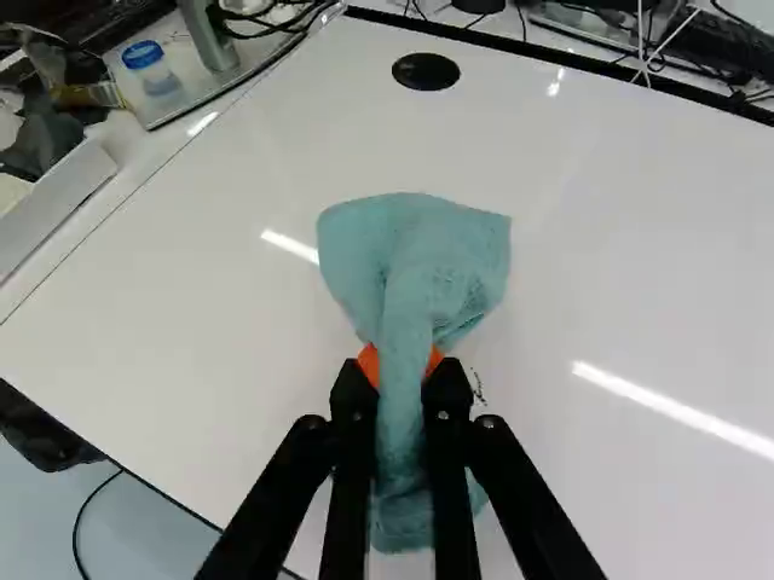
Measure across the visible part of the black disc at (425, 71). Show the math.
Actual size: about 8.8 cm
Edges: (392, 71), (460, 71)
Size in the image = 460 - 392 = 68 px
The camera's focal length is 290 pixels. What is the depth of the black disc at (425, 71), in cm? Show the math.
Distance = focal length * actual size / size in the image = 290 * 8.8 / 68 = 37.5 cm
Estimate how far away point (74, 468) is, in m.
0.832
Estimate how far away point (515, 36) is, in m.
0.406
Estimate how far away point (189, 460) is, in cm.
18.3
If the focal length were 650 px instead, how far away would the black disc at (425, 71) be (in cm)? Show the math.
Distance = focal length * actual size / size in the image = 650 * 8.8 / 68 = 84.1 cm
